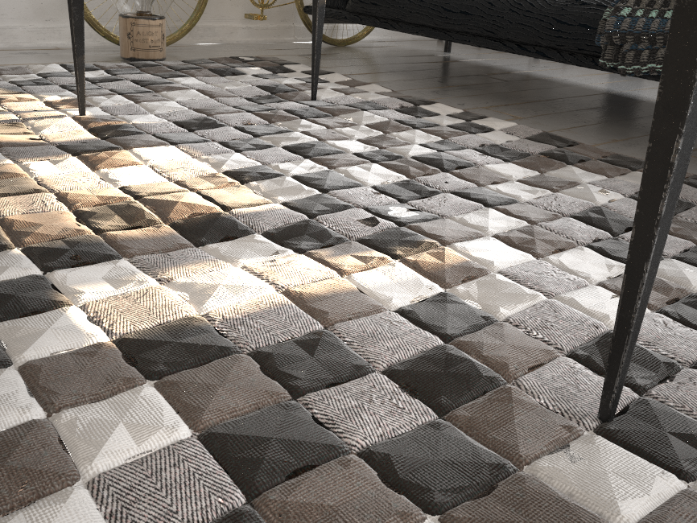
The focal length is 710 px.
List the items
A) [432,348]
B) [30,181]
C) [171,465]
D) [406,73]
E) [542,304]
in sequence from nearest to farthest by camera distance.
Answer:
[171,465], [432,348], [542,304], [30,181], [406,73]

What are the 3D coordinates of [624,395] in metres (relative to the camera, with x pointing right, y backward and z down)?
(0.30, -0.77, 0.14)

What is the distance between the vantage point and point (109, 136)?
1564 millimetres

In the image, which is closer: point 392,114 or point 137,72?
point 392,114

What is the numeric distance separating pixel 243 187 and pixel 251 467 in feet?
2.54

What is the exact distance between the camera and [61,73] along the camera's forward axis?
2.19 meters

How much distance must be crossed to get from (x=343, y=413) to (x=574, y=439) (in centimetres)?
22

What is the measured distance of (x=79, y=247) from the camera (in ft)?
3.31

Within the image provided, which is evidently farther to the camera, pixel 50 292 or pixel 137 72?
pixel 137 72

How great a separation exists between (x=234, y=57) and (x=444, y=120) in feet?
3.60

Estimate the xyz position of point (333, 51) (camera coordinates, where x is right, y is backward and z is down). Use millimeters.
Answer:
(-69, -3259, -973)

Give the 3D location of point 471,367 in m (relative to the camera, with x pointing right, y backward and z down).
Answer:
(0.14, -0.79, 0.12)

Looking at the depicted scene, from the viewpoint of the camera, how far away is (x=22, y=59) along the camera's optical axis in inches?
96.8

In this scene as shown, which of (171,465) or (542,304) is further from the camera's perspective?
(542,304)

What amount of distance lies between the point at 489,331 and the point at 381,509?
1.12 ft

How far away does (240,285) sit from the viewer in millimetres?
928

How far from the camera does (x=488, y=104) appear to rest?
7.70ft

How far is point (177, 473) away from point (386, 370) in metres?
0.26

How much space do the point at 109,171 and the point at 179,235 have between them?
33 cm

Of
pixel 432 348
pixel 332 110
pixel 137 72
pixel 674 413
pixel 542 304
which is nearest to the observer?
pixel 674 413

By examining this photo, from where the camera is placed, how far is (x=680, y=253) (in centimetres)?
119

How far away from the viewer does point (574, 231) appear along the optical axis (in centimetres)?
123

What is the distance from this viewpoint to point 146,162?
4.64ft
